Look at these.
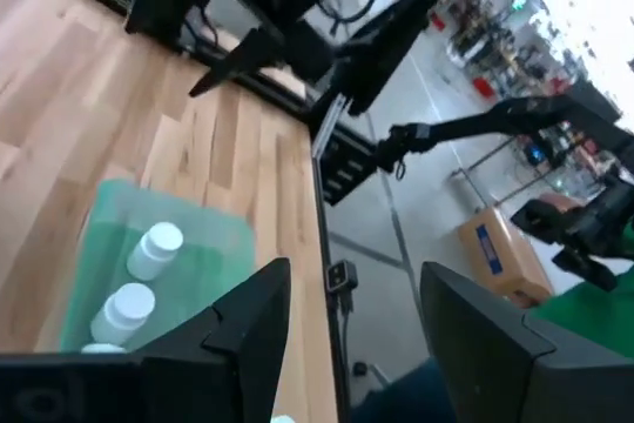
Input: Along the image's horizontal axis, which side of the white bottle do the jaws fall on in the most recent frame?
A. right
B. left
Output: A.
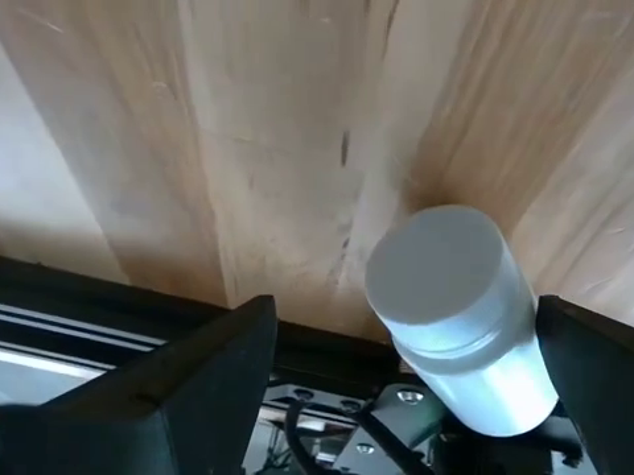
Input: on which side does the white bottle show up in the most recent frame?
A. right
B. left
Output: A.
